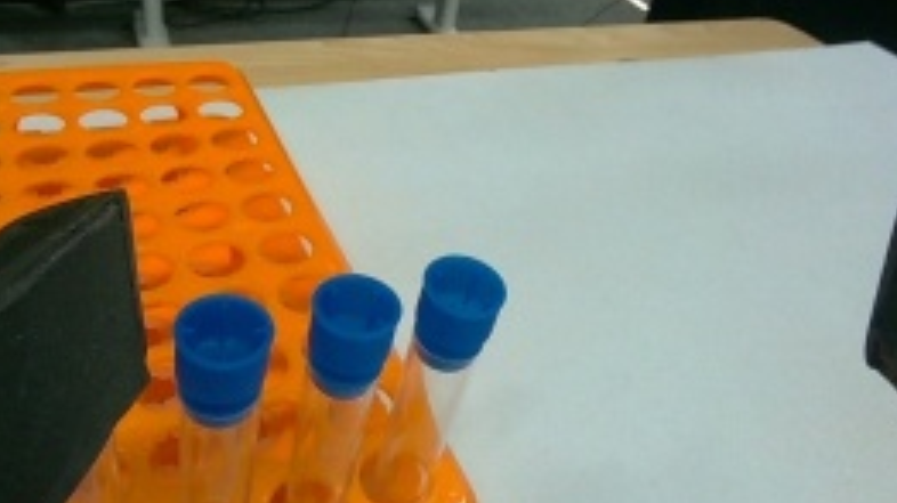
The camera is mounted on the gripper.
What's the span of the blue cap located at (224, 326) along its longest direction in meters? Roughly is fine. 0.02
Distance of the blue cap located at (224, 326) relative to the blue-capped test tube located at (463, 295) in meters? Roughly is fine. 0.05
